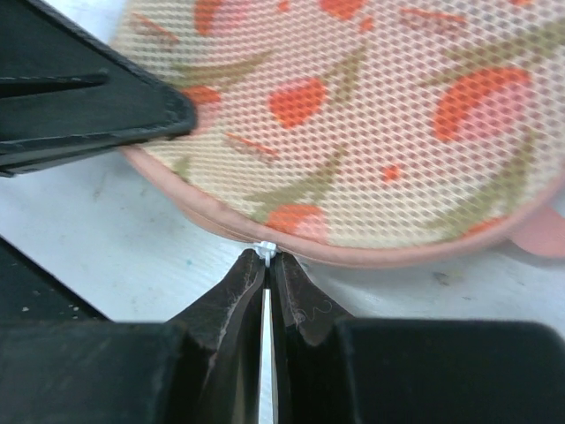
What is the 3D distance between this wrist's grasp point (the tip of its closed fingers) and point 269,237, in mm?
19

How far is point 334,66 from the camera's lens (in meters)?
0.140

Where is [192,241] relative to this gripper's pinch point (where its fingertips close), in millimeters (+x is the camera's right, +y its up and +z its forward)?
(-41, 3, 50)

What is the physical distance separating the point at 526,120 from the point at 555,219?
0.041 metres

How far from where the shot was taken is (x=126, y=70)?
0.146m

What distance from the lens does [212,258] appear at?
0.634 ft

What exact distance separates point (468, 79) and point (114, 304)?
0.665 ft

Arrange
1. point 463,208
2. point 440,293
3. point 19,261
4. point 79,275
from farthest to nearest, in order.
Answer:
1. point 19,261
2. point 79,275
3. point 440,293
4. point 463,208

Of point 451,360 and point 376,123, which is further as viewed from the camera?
point 376,123

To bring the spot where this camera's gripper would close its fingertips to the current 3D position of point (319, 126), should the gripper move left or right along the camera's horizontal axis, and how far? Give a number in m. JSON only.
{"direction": "right", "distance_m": 0.019}

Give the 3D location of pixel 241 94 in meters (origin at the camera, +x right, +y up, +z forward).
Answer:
(-0.016, 0.046, 0.150)

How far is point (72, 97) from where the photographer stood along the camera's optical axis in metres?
0.139

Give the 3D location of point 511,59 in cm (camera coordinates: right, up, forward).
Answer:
(7.3, 4.8, 12.2)

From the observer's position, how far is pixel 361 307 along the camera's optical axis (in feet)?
0.533

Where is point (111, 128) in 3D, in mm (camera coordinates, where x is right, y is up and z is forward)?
(-65, 32, 144)

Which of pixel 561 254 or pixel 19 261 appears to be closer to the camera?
pixel 561 254

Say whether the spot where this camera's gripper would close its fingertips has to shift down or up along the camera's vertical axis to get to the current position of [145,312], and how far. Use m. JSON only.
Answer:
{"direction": "down", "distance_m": 0.036}

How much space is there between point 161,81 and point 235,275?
0.285 ft

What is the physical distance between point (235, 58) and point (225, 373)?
12.8 cm

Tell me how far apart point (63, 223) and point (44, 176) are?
0.125ft

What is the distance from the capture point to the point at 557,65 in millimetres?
118

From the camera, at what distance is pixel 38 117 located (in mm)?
134

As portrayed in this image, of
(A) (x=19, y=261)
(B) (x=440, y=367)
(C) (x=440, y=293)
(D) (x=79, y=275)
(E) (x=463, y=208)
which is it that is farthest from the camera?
(A) (x=19, y=261)

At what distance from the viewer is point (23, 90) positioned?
131 mm

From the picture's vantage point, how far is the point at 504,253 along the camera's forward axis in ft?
0.475

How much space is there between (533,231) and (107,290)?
210 mm
